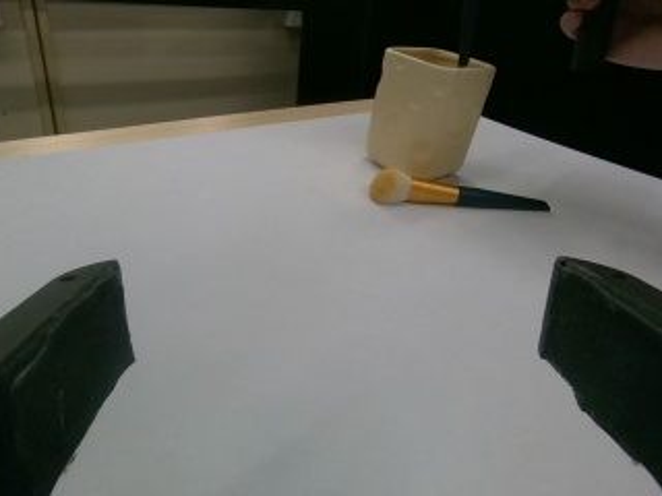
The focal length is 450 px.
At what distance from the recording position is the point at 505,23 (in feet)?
3.12

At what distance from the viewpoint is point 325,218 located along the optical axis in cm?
35.4

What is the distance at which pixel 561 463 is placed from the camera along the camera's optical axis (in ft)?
0.67

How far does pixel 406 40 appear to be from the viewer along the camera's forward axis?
45.61 inches

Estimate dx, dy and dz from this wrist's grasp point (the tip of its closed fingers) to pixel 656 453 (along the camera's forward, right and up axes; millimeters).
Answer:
(-40, 50, -25)

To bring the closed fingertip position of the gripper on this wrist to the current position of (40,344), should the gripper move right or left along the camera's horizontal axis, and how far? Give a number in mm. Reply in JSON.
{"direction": "left", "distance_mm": 42}

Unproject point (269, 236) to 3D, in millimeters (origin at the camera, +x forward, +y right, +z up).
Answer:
(318, -44, 8)

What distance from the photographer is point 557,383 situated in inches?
9.76

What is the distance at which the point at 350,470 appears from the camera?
0.600ft

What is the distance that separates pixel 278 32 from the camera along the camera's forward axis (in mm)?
1698

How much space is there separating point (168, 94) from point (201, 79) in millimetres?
136

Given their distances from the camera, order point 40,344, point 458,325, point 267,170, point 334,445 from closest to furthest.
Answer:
point 40,344 → point 334,445 → point 458,325 → point 267,170

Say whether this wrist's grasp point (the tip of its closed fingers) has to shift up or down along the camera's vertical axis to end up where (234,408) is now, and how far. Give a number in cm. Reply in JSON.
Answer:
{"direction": "down", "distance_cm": 6.5}

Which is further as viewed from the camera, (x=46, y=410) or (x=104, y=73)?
(x=104, y=73)

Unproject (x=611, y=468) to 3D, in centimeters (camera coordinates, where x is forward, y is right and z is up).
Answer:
(20.8, 12.2, -9.7)

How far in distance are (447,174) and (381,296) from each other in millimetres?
217

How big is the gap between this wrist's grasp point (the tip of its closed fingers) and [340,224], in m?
0.24

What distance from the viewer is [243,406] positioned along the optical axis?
0.20 meters

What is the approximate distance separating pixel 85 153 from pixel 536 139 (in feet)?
1.83

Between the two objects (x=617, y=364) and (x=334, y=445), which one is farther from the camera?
(x=334, y=445)

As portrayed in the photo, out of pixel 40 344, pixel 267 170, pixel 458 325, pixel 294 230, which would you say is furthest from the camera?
pixel 267 170

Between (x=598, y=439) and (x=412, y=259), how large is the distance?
0.489ft

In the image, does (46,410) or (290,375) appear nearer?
(46,410)

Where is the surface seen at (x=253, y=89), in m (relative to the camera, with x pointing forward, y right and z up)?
(1.753, -0.310, 0.629)

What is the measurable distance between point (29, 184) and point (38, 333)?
321 millimetres

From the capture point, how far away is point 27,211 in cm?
29.0

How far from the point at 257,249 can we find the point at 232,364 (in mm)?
104
